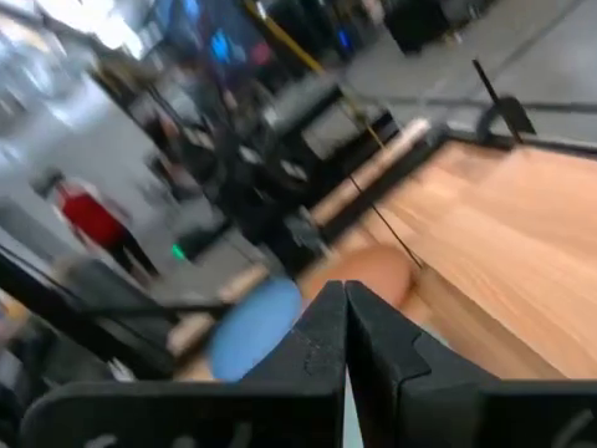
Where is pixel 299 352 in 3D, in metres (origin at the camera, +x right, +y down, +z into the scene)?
(0.000, 0.021, 0.066)

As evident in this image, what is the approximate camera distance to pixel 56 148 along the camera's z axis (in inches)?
150.26

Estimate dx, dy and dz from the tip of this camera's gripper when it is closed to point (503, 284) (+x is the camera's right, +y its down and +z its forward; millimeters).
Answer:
(183, 39, 271)

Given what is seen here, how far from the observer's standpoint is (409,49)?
4730 millimetres

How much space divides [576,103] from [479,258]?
222.4 centimetres

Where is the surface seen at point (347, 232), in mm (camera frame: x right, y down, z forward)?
(92, 15, 751)

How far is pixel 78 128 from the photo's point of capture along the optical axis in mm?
3831

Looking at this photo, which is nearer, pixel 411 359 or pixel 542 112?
pixel 411 359

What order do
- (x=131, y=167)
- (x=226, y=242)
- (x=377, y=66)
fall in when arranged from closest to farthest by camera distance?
(x=226, y=242) → (x=131, y=167) → (x=377, y=66)

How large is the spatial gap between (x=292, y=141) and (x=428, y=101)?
2.723 meters

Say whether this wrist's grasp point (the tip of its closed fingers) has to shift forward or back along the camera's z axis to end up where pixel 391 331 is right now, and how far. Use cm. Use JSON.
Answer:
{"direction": "back", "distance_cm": 3.4}

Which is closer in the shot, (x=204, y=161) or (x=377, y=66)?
(x=204, y=161)

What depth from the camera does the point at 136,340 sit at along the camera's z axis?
0.750m

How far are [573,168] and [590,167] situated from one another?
16 millimetres

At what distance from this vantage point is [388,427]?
68mm

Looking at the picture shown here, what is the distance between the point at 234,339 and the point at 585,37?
10.013 ft

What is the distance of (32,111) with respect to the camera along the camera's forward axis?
12.191ft

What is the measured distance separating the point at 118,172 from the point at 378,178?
372.3cm

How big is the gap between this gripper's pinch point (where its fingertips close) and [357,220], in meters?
0.657

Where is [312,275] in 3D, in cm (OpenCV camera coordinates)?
(2.6, 9.2, 71.9)

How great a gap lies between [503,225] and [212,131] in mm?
419

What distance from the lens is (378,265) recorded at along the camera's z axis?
0.604 meters

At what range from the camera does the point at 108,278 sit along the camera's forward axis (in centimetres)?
77.0

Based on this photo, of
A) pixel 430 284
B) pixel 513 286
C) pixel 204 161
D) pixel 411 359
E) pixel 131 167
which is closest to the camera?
pixel 411 359

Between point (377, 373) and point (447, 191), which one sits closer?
point (377, 373)

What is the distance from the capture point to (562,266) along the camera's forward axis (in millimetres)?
351

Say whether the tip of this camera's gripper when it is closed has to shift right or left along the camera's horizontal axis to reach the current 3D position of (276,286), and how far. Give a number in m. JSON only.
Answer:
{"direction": "left", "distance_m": 0.053}
